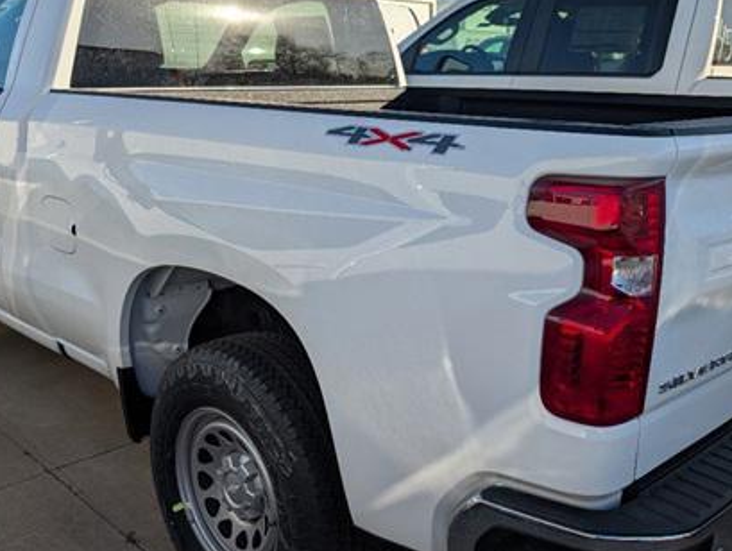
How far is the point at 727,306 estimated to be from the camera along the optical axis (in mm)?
1840

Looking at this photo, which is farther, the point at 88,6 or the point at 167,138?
the point at 88,6

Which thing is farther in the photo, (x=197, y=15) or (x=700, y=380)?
(x=197, y=15)

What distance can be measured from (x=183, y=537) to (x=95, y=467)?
970 millimetres

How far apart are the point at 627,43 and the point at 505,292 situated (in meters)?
4.21

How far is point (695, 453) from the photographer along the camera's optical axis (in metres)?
1.93

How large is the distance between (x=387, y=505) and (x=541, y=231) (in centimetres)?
78

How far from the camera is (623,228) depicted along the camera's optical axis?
160 centimetres

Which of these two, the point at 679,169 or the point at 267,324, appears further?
the point at 267,324

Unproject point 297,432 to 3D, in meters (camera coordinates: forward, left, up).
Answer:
(2.17, 0.17, -0.40)

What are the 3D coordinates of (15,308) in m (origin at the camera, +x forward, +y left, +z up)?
(3.51, 1.43, -0.13)

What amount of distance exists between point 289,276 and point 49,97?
150 cm

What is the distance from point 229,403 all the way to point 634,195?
1.24 m

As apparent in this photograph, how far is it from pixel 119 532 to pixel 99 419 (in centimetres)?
98

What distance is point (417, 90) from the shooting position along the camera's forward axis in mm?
4069

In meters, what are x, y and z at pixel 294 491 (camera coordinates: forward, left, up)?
(2.19, 0.18, -0.55)

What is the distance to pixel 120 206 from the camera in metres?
2.67

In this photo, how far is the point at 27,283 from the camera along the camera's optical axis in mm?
3285

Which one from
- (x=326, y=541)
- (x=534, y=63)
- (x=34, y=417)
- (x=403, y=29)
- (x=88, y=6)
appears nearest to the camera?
(x=326, y=541)

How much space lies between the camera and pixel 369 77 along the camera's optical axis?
4188 millimetres

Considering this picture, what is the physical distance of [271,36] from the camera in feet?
12.4

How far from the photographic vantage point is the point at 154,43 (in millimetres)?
3405

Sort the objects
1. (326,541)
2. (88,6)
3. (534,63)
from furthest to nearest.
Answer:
1. (534,63)
2. (88,6)
3. (326,541)
